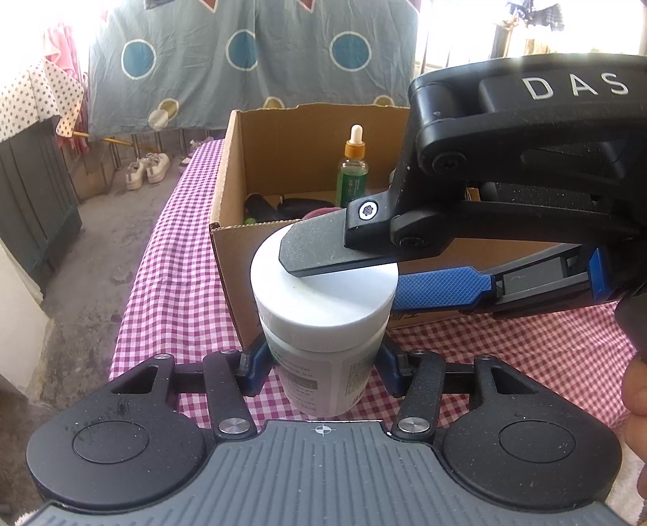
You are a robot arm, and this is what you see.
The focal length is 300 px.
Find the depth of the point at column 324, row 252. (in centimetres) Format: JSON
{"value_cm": 8.8}
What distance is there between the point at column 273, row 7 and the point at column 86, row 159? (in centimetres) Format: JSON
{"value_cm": 128.7}
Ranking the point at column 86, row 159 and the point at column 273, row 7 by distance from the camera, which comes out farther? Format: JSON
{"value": "point at column 86, row 159"}
